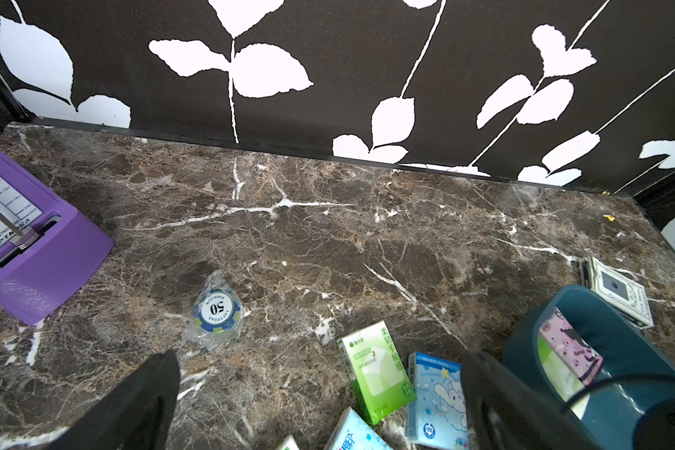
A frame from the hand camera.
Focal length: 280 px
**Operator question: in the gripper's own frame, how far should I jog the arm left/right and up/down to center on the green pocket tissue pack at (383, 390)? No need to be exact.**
right by 6 cm and down by 18 cm

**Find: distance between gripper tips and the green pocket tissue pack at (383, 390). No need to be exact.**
21 cm

